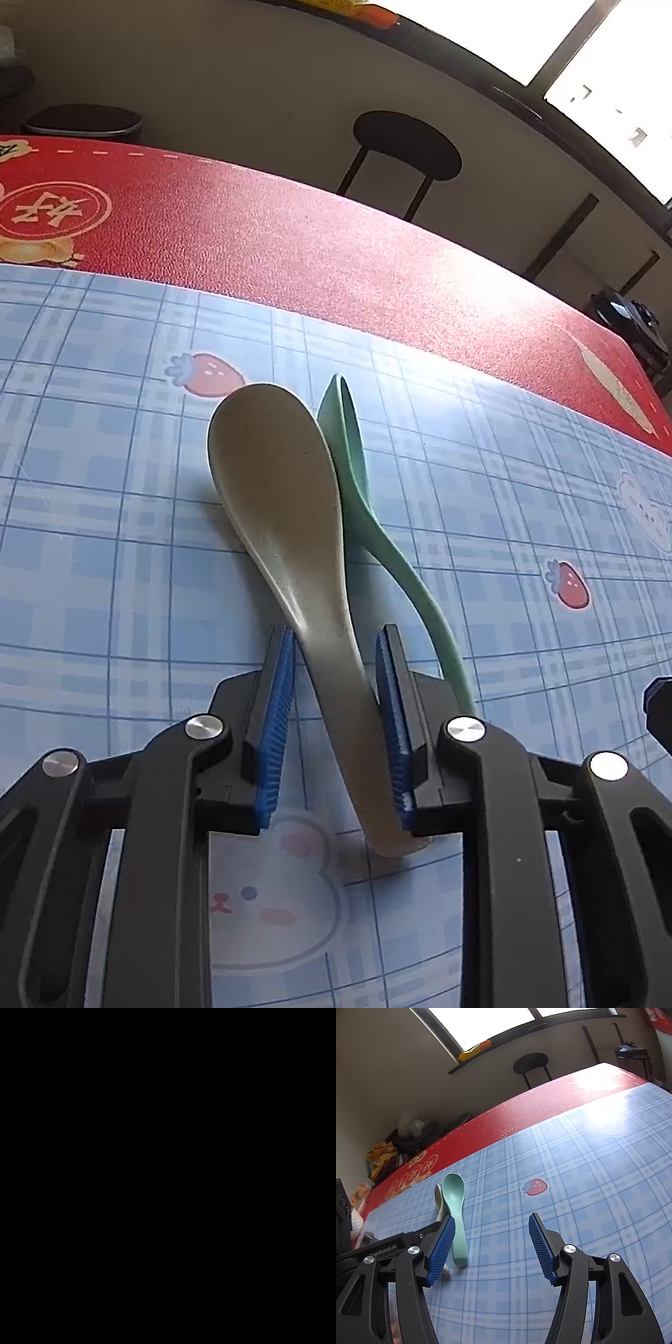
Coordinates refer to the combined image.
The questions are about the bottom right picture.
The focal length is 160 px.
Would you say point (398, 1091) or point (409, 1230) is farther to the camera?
point (398, 1091)

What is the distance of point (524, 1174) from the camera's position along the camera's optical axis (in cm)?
20.5

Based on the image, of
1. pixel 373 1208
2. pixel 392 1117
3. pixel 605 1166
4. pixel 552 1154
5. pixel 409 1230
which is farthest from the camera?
pixel 392 1117

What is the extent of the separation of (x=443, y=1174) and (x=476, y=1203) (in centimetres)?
14.6

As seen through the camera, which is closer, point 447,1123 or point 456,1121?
point 456,1121

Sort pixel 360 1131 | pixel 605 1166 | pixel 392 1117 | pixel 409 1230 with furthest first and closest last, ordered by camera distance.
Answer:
pixel 392 1117, pixel 360 1131, pixel 409 1230, pixel 605 1166

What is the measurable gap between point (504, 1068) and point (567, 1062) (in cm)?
46.5

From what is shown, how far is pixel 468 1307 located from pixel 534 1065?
3.702ft

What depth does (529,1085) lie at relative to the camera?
0.954 metres

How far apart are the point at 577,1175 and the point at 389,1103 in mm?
1450

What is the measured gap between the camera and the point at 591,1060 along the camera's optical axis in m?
0.837

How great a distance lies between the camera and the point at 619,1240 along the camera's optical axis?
0.099 meters

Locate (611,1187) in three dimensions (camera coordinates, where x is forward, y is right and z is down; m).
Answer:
(0.132, 0.106, 0.011)

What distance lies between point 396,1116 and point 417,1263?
1.447m

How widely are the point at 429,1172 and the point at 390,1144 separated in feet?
2.783

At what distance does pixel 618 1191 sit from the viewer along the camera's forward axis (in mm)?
126

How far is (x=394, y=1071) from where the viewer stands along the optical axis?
2.723ft

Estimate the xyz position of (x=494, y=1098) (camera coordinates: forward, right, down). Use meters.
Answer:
(1.074, -0.058, -0.559)

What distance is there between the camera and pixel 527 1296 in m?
0.106

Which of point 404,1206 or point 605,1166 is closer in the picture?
point 605,1166

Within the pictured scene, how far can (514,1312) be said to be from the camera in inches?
3.89

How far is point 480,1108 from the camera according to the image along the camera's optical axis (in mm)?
1116

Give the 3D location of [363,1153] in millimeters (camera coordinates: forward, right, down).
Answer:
(851, -1040, -180)
